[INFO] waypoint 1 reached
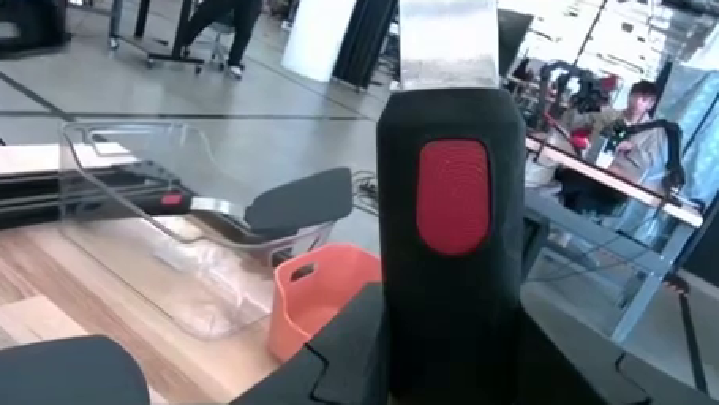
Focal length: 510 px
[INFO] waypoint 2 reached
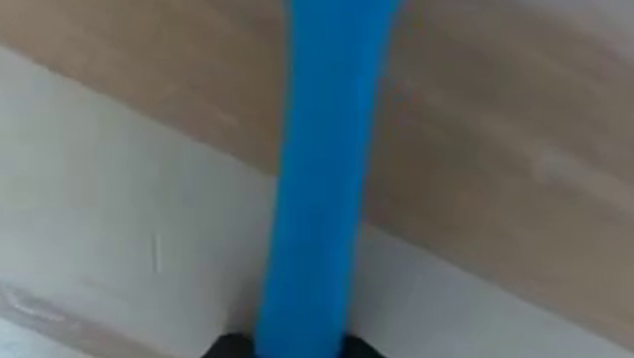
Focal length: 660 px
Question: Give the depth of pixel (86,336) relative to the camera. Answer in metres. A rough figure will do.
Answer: 0.1

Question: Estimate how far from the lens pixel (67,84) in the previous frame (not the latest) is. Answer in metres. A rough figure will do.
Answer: 3.5

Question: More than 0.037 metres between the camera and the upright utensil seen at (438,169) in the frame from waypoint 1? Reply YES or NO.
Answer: YES

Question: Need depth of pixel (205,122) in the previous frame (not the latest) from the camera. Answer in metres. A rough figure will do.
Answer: 3.8

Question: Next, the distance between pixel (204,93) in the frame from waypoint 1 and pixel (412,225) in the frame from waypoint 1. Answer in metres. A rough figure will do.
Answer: 4.7

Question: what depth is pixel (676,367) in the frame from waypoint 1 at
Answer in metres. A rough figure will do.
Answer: 2.7

